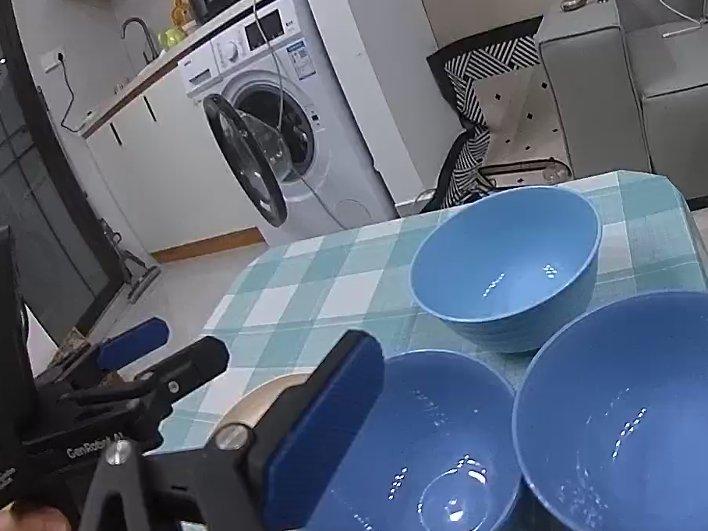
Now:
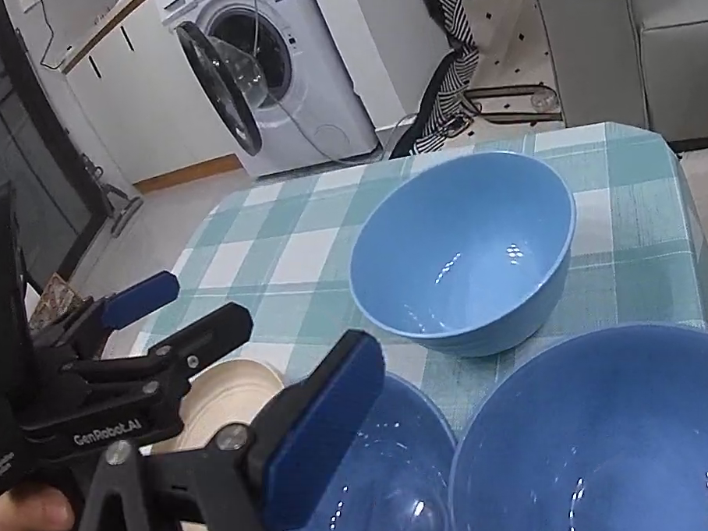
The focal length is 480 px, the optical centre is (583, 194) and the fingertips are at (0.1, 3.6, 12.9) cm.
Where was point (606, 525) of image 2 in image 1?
[647, 452]
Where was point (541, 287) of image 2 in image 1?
[571, 283]
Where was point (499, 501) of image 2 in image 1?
[553, 438]
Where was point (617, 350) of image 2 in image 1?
[639, 315]
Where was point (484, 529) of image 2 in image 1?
[542, 463]
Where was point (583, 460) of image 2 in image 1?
[622, 407]
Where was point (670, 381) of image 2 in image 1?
[688, 338]
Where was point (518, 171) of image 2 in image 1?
[548, 199]
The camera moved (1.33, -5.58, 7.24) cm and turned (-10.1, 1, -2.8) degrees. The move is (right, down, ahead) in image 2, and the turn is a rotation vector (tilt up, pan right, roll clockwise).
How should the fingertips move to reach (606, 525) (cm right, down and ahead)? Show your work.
Match in image 1: (647, 452)
Lens distortion: too large to triangulate
Estimated depth ≈ 22.3 cm
Right of the camera ≈ 1.3 cm
Down from the camera ≈ 18.7 cm
Offset = (right, down, depth) − fingertips = (1.3, 18.7, 22.3) − (0.1, 3.6, 12.9) = (1.2, 15.1, 9.4) cm
Between the fingers? no
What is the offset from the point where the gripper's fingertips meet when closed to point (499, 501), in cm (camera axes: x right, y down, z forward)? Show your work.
Match in image 1: (553, 438)
Lens distortion: too large to triangulate
Estimated depth ≈ 20.0 cm
Right of the camera ≈ -4.2 cm
Down from the camera ≈ 15.3 cm
Offset = (right, down, depth) − fingertips = (-4.2, 15.3, 20.0) − (0.1, 3.6, 12.9) = (-4.3, 11.7, 7.1) cm
Between the fingers? no
